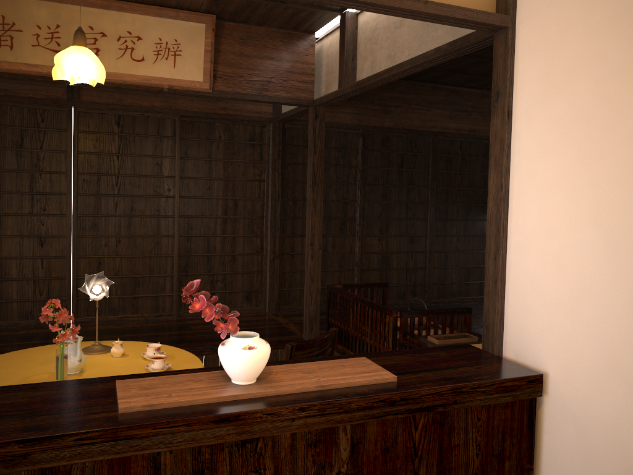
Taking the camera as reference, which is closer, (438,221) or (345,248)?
(345,248)

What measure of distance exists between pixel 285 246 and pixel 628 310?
4.21 metres

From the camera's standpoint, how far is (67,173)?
499cm

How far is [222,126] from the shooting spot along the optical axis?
556cm

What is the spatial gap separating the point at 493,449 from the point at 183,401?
124 centimetres

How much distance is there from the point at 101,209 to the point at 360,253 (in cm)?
275

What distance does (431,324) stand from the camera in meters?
4.20

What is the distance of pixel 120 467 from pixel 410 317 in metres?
2.28

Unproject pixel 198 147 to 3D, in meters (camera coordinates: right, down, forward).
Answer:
(-1.18, -0.74, 5.48)

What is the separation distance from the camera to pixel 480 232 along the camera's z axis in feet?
22.2

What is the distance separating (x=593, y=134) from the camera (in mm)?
2055

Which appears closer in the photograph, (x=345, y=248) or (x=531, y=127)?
(x=531, y=127)

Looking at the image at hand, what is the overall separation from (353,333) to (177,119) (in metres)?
2.72

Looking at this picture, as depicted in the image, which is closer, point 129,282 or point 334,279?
point 129,282

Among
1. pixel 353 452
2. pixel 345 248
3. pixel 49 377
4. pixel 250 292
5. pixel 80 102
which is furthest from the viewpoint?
pixel 345 248

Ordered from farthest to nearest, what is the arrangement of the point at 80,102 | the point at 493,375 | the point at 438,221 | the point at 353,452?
the point at 438,221, the point at 80,102, the point at 493,375, the point at 353,452

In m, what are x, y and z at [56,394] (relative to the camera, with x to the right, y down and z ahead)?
(-0.88, 0.59, 1.86)

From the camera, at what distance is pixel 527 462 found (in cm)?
224

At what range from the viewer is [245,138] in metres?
5.65

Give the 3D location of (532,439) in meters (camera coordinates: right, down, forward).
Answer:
(0.88, 0.89, 2.24)

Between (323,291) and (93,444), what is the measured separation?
14.9 feet

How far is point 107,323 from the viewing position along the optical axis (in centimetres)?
514

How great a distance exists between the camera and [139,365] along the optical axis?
10.1ft
